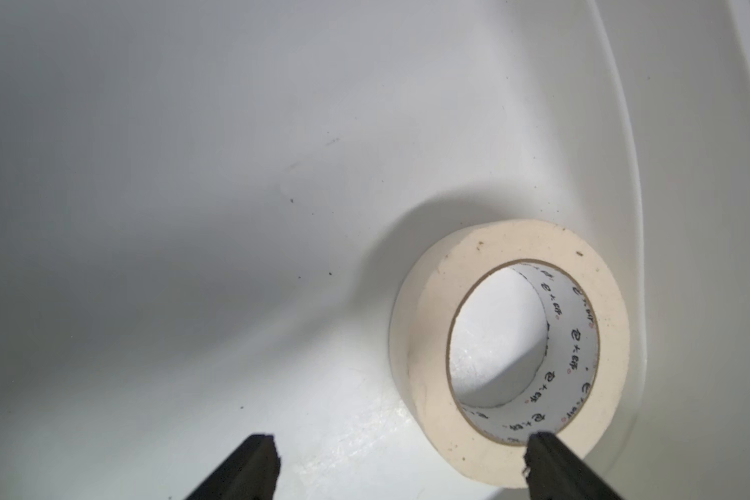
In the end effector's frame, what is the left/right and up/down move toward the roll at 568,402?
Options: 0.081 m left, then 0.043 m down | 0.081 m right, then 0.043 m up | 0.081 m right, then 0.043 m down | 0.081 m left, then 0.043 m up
0.081 m right, then 0.043 m down

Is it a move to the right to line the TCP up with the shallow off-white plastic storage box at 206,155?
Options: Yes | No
No

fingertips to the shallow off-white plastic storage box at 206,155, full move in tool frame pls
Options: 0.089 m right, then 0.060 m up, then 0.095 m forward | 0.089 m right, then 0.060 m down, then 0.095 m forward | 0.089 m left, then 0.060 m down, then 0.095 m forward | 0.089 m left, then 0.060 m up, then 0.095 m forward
0.089 m left, then 0.060 m up, then 0.095 m forward

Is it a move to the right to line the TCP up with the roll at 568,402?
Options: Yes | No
Yes

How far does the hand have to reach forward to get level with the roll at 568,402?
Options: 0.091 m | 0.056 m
0.056 m

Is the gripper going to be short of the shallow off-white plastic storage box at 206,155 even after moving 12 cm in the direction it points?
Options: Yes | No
No

